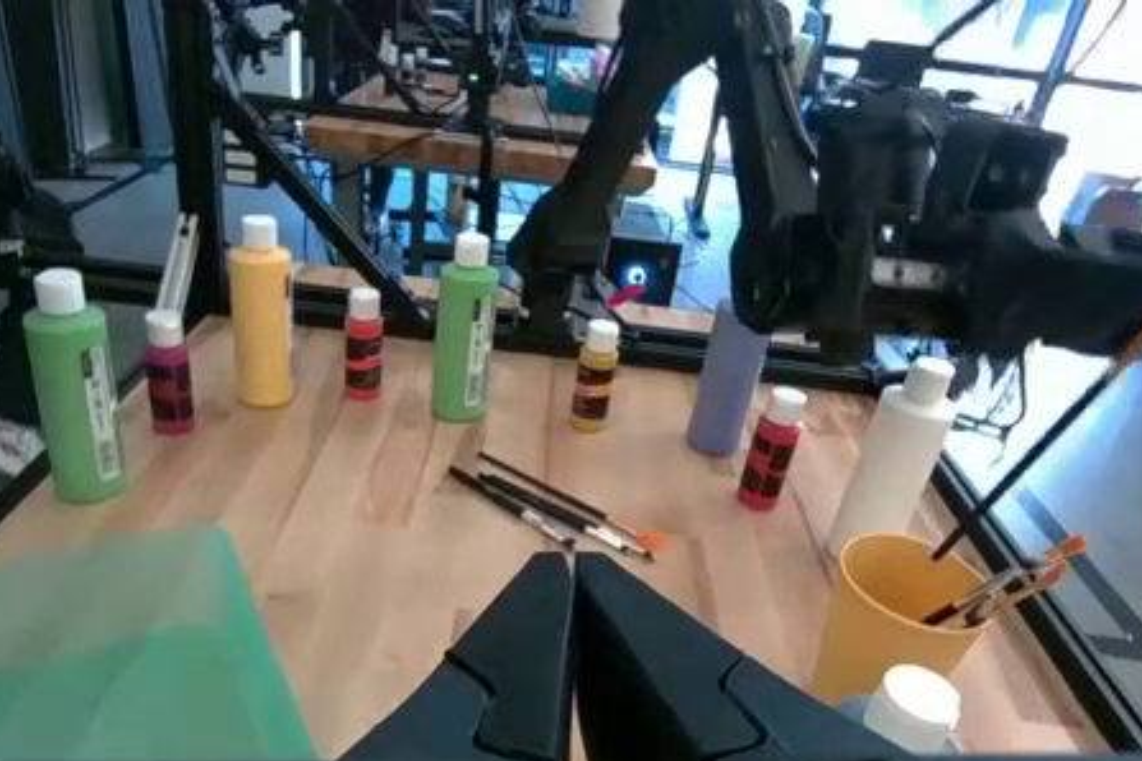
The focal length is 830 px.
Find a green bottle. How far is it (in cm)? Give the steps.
Position in the image: (67, 335)
Edge pixels: (56, 268), (94, 500)
Span in the image = √((94 - 56)² + (500 - 268)²) = 235 px
True span ≈ 16.3 cm
Distance from the camera = focal length × true span / span in the image = 830 × 16.3 / 235 = 57.6 cm
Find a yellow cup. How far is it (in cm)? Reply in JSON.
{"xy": [898, 586], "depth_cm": 47.9}
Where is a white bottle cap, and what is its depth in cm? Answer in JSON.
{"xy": [913, 711], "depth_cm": 28.4}
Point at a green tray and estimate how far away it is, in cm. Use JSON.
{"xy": [85, 660], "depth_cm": 46.9}
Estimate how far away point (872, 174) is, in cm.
43.6
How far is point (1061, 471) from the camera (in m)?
2.526
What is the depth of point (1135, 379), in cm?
320.8
